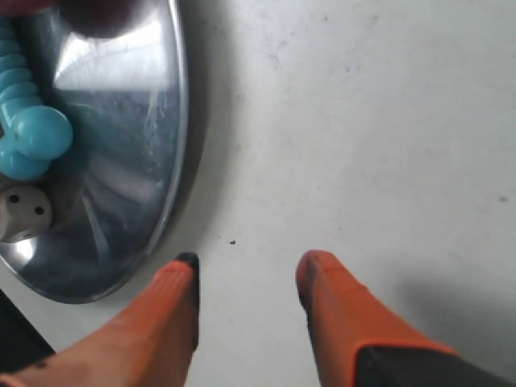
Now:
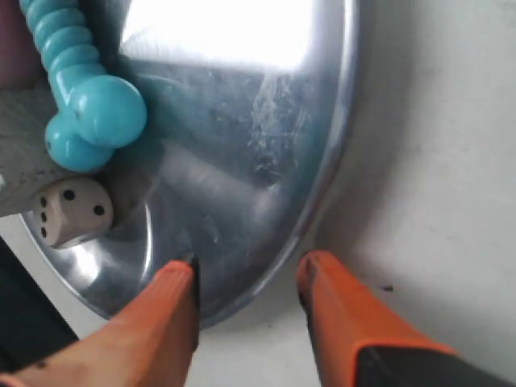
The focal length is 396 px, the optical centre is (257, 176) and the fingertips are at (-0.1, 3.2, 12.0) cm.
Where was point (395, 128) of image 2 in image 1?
[226, 133]
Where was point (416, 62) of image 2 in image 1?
[232, 90]
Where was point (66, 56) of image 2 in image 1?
[8, 92]
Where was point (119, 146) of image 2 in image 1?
[52, 158]
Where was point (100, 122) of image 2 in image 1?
[34, 141]
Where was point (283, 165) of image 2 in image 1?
[164, 168]
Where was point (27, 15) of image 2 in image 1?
out of view
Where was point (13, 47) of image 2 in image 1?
out of view
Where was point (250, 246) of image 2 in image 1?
[147, 228]
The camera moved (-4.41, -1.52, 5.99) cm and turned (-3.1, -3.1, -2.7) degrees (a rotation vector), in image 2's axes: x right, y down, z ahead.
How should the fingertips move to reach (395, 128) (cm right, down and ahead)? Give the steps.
Same point in image 1: (226, 133)
Lens distortion: small
Corrected for the turn = (226, 133) rotated by (3.1, 3.1, 2.7) degrees = (250, 110)
Shift in x = 250 - 395 = -145 px
Pixels from centre = 250 - 257 = -7 px
Depth = (focal length · move right - pixels from centre · move ahead) / shift = (396 · (-4.41) - (-7) · 5.99) / (-145) = (-1746.36 - (-41.93)) / (-145) = -1704.43 / (-145) = 11.8 cm
Right of the camera = (x - centre x) · depth / focal length = (395 - 257) · 11.8 / 396 = 4.1 cm
Down from the camera = (y - centre y) · depth / focal length = (128 - 176) · 11.8 / 396 = -1.4 cm
From the fingertips = (right, down, depth) - fingertips = (4.1, -1.4, 11.8) - (-0.1, 3.2, 12.0) = (4.2, -4.6, -0.2) cm
Between the fingers? no
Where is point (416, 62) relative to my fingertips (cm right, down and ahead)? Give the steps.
Same point in image 1: (232, 90)
Lens distortion: small
Corrected for the turn = (232, 90) rotated by (3.1, 3.1, 2.7) degrees = (258, 67)
Shift in x = 258 - 416 = -158 px
Pixels from centre = 258 - 257 = 1 px
Depth = (focal length · move right - pixels from centre · move ahead) / shift = (396 · (-4.41) - 1 · 5.99) / (-158) = (-1746.36 - 5.99) / (-158) = -1752.35 / (-158) = 11.1 cm
Right of the camera = (x - centre x) · depth / focal length = (416 - 257) · 11.1 / 396 = 4.5 cm
Down from the camera = (y - centre y) · depth / focal length = (62 - 176) · 11.1 / 396 = -3.2 cm
From the fingertips = (right, down, depth) - fingertips = (4.5, -3.2, 11.1) - (-0.1, 3.2, 12.0) = (4.6, -6.4, -0.9) cm
Between the fingers? no
